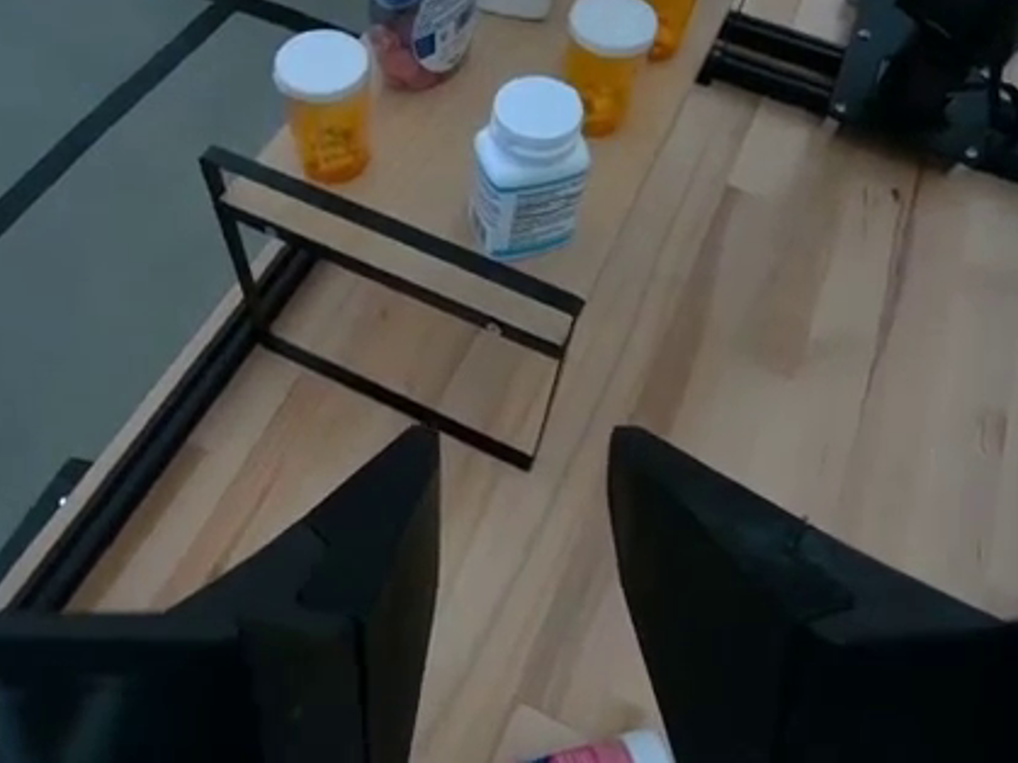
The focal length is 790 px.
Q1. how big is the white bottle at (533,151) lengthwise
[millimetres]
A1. ~86 mm.

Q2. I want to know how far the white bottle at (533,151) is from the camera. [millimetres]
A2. ~338 mm.

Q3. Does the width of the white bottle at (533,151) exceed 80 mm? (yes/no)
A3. No.

